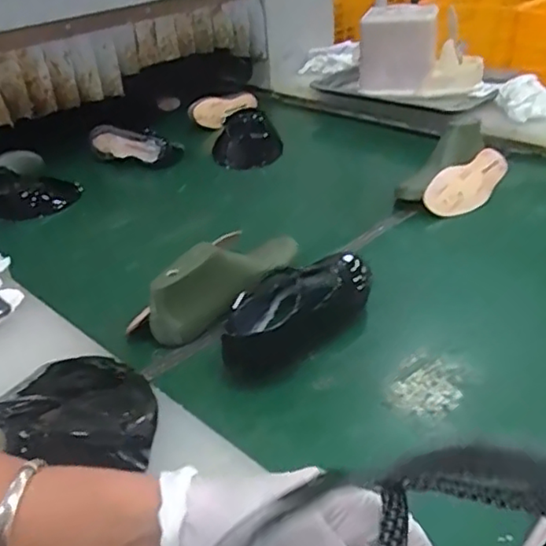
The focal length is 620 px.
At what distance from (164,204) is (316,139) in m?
0.486

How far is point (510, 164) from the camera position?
1.073m

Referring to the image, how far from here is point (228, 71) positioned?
149.2cm

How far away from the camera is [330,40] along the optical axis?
4.861ft

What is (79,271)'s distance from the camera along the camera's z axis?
36.10 inches

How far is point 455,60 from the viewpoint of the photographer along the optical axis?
1248mm

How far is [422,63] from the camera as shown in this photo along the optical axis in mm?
1236

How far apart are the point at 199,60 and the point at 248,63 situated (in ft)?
0.525

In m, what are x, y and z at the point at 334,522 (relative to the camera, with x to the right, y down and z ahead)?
(0.029, 0.116, 0.289)

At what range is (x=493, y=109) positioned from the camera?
1.169m

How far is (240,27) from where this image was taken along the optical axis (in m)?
1.303

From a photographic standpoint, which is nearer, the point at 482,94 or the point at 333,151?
the point at 482,94

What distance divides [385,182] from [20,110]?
70.0 centimetres

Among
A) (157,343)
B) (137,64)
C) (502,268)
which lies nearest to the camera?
(157,343)

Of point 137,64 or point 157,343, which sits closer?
point 157,343

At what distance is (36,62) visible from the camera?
3.633 ft

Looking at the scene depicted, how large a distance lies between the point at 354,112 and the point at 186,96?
16.55 inches

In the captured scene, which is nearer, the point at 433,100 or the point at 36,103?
the point at 36,103

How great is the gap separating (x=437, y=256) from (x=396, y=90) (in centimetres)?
55.6

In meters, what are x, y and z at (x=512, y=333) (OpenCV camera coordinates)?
(0.280, 0.070, 0.729)

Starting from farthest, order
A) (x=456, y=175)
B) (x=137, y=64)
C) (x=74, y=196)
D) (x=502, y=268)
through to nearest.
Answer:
1. (x=137, y=64)
2. (x=74, y=196)
3. (x=456, y=175)
4. (x=502, y=268)

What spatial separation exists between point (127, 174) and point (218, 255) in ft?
1.820

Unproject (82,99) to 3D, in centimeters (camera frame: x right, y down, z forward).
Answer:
(-36.9, -33.5, 119.4)
